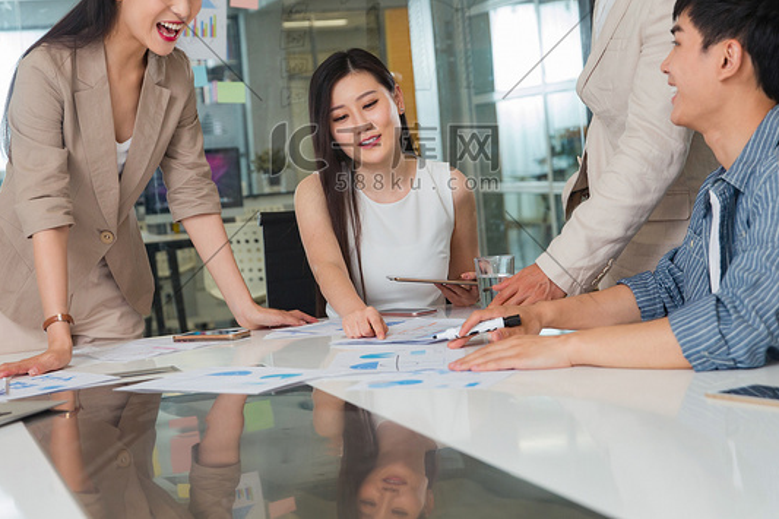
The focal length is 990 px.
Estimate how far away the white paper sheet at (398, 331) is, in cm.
163.8
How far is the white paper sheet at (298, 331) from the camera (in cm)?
176.9
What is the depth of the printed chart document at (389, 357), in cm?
138.0
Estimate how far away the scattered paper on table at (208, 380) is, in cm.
130.7
